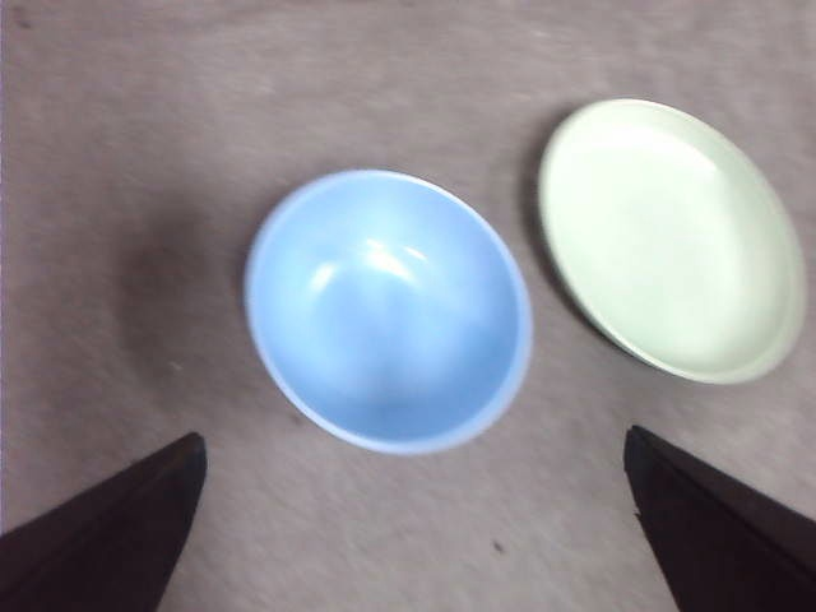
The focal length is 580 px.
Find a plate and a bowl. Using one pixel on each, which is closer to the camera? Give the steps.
Plate: at (670, 241), depth ≈ 40.4 cm
Bowl: at (389, 310), depth ≈ 31.4 cm
Compare the depths: 31.4 < 40.4
Closer: bowl
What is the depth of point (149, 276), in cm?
29.4
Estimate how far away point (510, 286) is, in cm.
29.9
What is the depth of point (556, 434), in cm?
33.7
